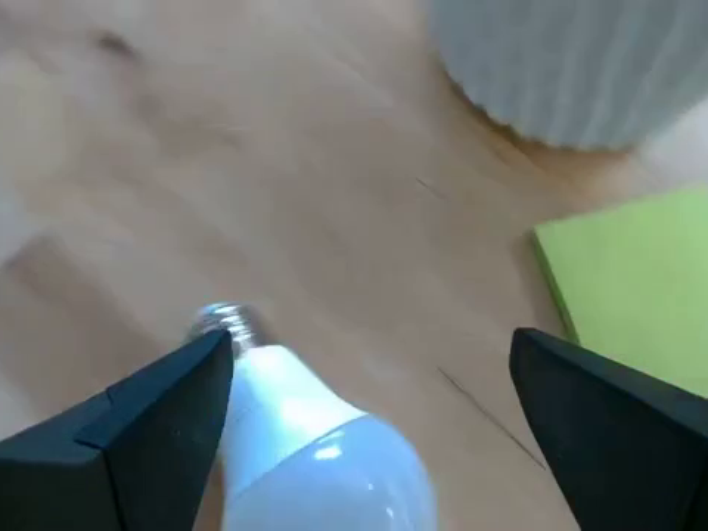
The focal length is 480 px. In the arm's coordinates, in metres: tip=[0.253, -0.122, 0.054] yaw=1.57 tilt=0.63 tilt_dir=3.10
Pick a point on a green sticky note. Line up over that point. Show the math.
Green sticky note: pixel (661, 280)
Spot straight below the gripper: (353, 366)
Error right in the picture ≈ 0.119 m
Error up in the picture ≈ 0.033 m
Picture right, in the arm's axes = (cos(yaw), sin(yaw)) = (cos(1.57), sin(1.57)) = (0.001, 1.000)
Picture up, in the arm's axes = (-sin(yaw), cos(yaw)) = (-1.000, 0.001)
Move = error right × picture right + error up × picture up = 0.119 × (0.001, 1.000) + 0.033 × (-1.000, 0.001) = (-0.033, 0.119) m
Target = tip + move = (0.253, -0.122) + (-0.033, 0.119) = (0.220, -0.003) m
Length of the move = √((-0.033)² + 0.119²) = 0.123 m
Lined up already (within 0.02 m)? 0.123 ≥ 0.02, so no
